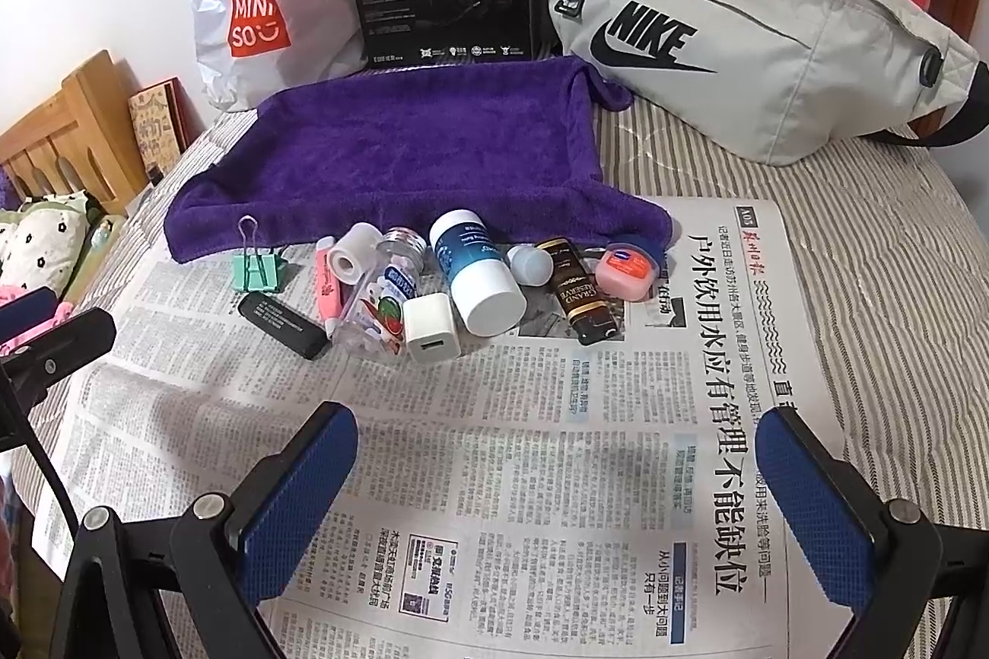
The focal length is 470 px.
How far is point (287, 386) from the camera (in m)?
0.235
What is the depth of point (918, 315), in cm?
25.9
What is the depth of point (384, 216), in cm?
29.3
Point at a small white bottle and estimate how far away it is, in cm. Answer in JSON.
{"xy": [485, 293], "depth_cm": 24.1}
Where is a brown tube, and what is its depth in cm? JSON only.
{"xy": [586, 310], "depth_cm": 26.1}
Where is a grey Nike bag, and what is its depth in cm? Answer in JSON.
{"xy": [730, 18], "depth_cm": 31.4}
